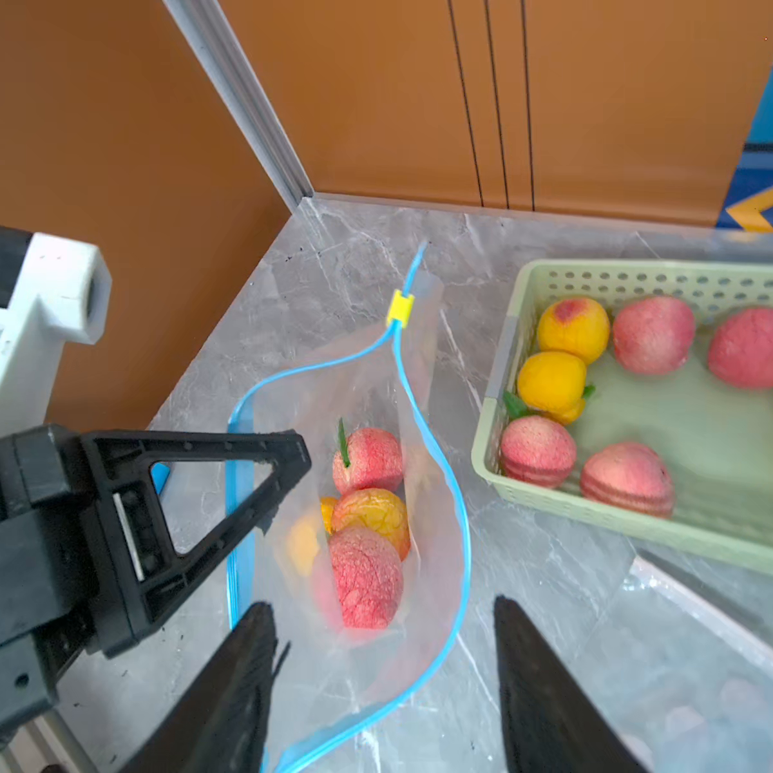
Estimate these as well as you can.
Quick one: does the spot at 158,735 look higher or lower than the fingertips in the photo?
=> Lower
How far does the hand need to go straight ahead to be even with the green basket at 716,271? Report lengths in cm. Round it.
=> About 29 cm
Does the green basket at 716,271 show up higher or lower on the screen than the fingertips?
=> Higher
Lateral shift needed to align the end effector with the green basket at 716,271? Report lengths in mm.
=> Right 270 mm
